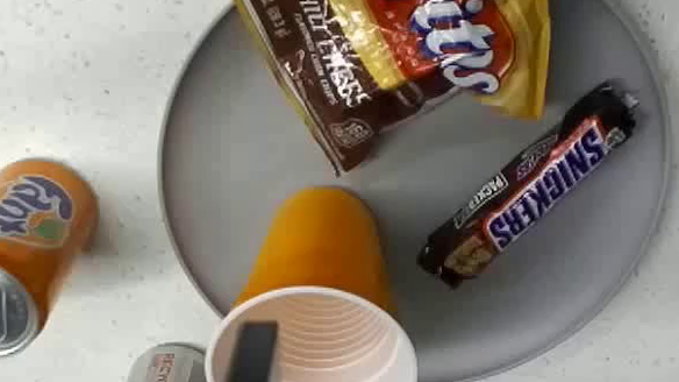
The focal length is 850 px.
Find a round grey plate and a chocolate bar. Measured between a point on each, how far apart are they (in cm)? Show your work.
Round grey plate: pixel (241, 155), depth ≈ 44.6 cm
Chocolate bar: pixel (551, 167), depth ≈ 41.8 cm
Difference in the image plane ≈ 15.7 cm
Depth difference = 44.6 - 41.8 = 2.8 cm
Total distance = √(difference in the image plane² + depth difference²) = √(15.7² + 2.8²) = 15.9 cm
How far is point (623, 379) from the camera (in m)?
0.531
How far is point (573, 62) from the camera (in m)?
0.421
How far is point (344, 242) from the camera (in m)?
0.397
